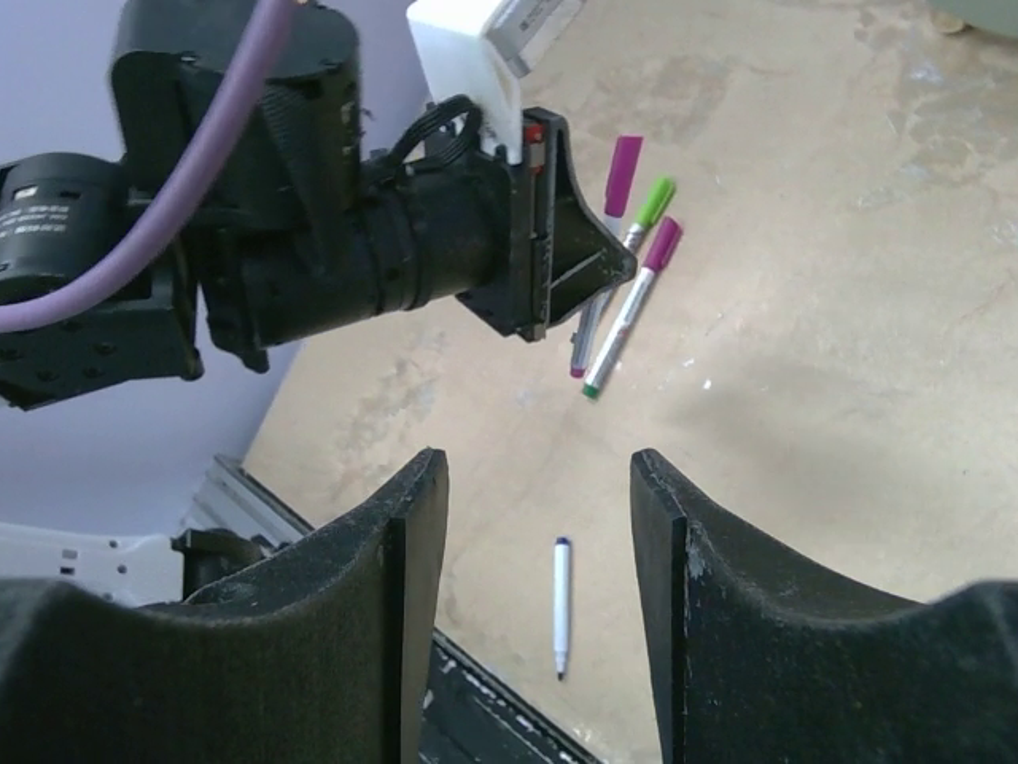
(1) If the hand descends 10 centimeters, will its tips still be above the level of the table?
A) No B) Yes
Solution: B
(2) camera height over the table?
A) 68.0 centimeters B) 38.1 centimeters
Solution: B
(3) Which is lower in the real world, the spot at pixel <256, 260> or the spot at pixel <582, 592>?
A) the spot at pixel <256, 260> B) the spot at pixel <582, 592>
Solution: B
